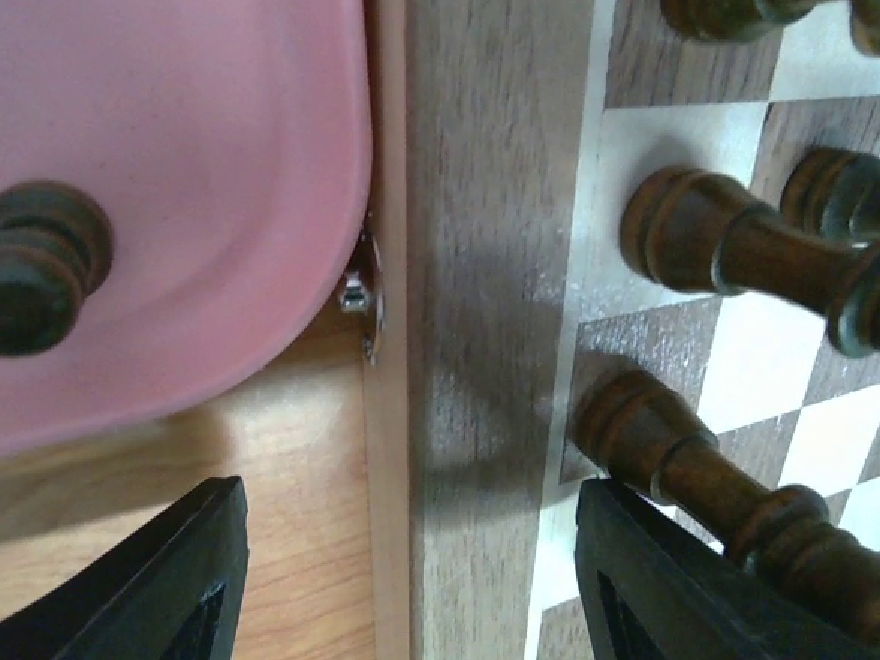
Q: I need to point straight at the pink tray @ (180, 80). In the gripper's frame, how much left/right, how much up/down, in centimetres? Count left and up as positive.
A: (3.0, 6.6)
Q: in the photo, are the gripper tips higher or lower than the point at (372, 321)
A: lower
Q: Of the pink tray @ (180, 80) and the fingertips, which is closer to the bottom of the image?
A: the fingertips
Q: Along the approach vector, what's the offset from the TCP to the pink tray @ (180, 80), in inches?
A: 0.3
